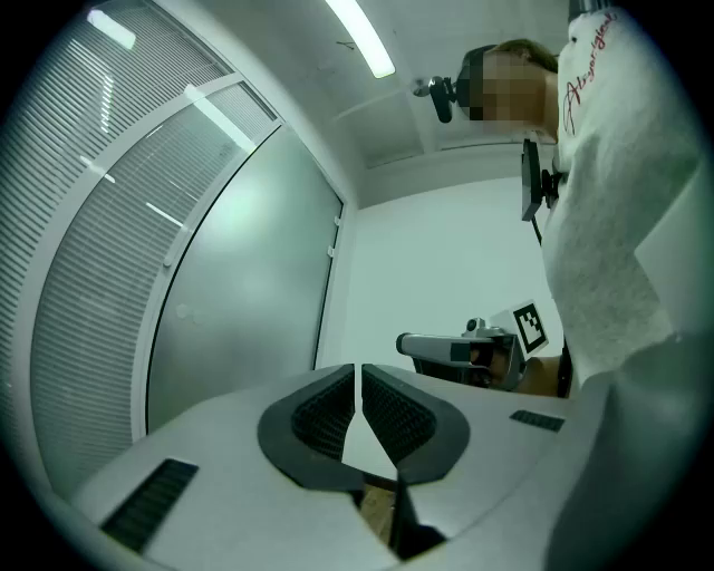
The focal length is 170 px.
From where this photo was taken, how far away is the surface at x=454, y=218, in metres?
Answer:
roughly 1.234 metres
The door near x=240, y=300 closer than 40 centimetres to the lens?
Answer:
no
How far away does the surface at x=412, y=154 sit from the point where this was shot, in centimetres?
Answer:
roughly 209.3 centimetres
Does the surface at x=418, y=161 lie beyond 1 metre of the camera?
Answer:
yes
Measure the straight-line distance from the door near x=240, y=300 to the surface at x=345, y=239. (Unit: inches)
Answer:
roughly 40.6 inches
